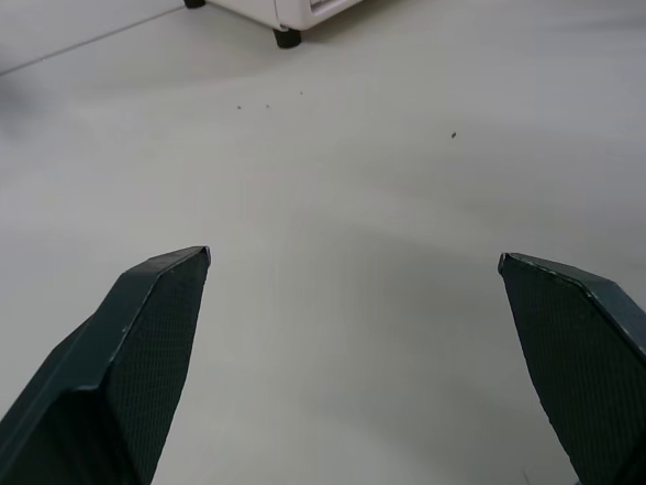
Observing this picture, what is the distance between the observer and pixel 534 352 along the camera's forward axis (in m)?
0.085

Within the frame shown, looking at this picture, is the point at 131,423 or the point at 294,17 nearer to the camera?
the point at 131,423

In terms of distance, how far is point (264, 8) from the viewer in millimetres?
276

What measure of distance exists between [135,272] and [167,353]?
0.015 meters

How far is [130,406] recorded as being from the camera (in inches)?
2.46

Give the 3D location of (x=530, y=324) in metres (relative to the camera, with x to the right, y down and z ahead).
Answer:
(0.042, 0.017, 0.088)

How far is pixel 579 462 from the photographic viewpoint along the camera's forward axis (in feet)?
0.232

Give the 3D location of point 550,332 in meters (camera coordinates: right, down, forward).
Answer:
(0.042, 0.017, 0.079)

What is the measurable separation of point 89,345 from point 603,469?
7.9cm

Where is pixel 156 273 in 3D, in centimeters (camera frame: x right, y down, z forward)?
(-2.9, 0.5, 7.4)

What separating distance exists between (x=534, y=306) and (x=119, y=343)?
7.6 centimetres

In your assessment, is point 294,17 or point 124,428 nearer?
point 124,428

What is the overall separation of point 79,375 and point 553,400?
3.07 inches

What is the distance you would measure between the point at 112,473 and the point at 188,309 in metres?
0.032

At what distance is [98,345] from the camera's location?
6.1 centimetres

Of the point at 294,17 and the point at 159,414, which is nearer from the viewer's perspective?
the point at 159,414

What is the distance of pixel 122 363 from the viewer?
0.200 feet

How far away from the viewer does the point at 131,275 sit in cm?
7.4

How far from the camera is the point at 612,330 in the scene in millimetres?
65

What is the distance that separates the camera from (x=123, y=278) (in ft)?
0.241

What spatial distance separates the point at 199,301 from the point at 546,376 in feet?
0.237
